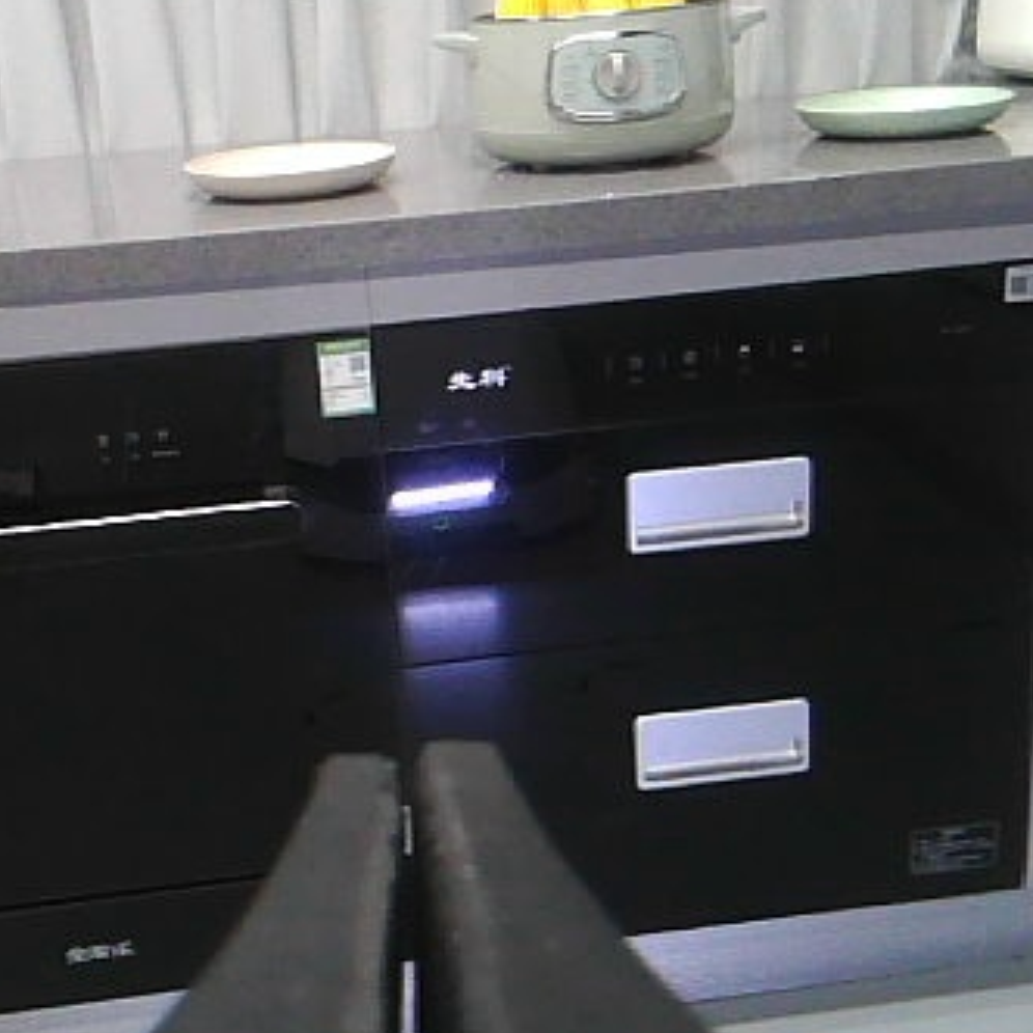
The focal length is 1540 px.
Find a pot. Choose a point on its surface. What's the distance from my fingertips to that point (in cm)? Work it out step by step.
Where the fingertips would meet: at (402, 857), depth ≈ 12.0 cm
Pot: at (636, 82), depth ≈ 138.1 cm
Forward = object depth - fingertip depth = 138.1 - 12.0 = 126.1 cm
Right of the fingertips ≈ 21.1 cm
Down from the fingertips ≈ -37.9 cm
Total distance = √(forward² + right² + down²) = √(126.1² + 21.1² + (-37.9)²) = 133.4 cm
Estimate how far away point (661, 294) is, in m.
1.245
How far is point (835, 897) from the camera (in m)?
1.470
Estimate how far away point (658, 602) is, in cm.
134.1
